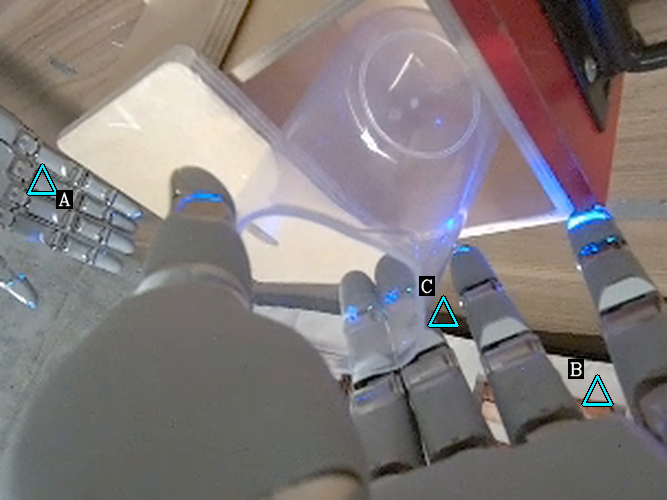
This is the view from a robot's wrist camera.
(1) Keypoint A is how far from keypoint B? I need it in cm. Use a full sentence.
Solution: The distance separating keypoint B and keypoint A is roughly 53.7 centimetres.
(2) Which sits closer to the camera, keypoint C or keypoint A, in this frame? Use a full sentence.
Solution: The nearer to the camera, of keypoint C and keypoint A, is keypoint A.
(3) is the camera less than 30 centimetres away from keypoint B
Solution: no
